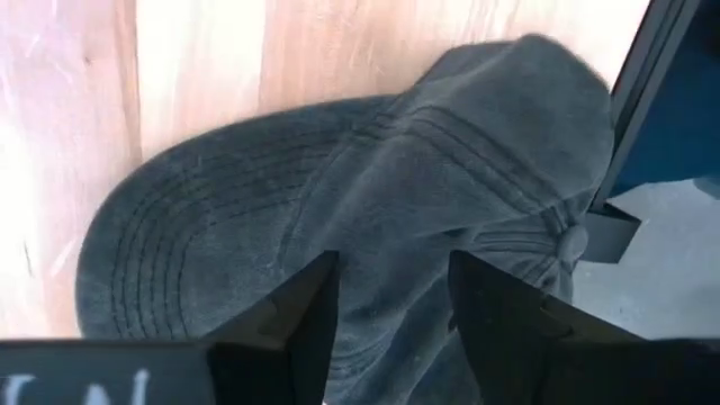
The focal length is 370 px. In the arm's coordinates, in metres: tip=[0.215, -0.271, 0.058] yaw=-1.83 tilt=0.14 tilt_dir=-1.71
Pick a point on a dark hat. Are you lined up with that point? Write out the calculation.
Dark hat: at (371, 203)
Spot straight below the gripper: (381, 236)
Offset right in the image ~ -0.003 m
Offset up in the image ~ 0.012 m
Image right, in the arm's axes = (cos(yaw), sin(yaw)) = (cos(-1.83), sin(-1.83)) = (-0.256, -0.967)
Image up, in the arm's axes = (-sin(yaw), cos(yaw)) = (0.967, -0.256)
Move = offset right * image right + offset up * image up = -0.003 * (-0.256, -0.967) + 0.012 * (0.967, -0.256) = (0.012, 0.000) m
Target = tip + move = (0.215, -0.271) + (0.012, 0.000) = (0.227, -0.271) m
Distance to move = sqrt(0.012**2 + 0.000**2) = 0.012 m
Lined up (within 0.02 m)? 0.012 < 0.02, so yes
